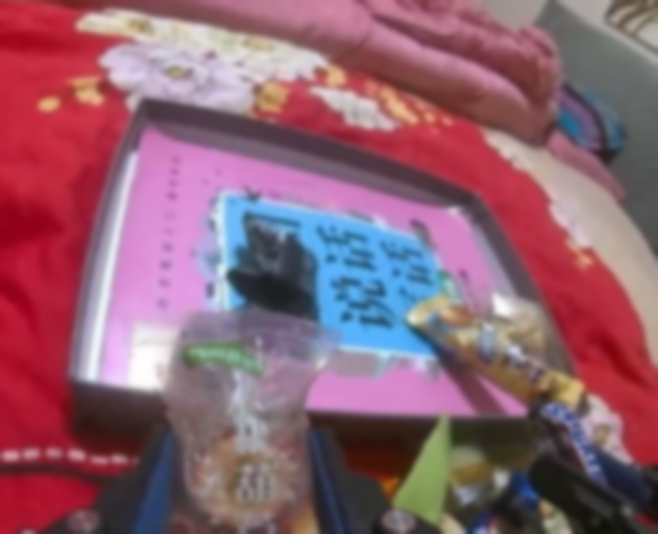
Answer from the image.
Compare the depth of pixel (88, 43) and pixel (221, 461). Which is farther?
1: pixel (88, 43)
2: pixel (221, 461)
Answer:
1
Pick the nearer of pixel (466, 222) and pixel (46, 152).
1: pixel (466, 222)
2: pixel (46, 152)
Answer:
2
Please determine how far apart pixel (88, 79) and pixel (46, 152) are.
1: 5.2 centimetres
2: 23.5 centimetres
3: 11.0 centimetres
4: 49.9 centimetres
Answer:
3
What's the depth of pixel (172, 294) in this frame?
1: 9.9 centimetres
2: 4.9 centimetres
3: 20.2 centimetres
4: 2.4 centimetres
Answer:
3
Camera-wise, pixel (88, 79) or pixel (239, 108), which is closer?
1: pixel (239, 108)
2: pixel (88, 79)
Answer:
2
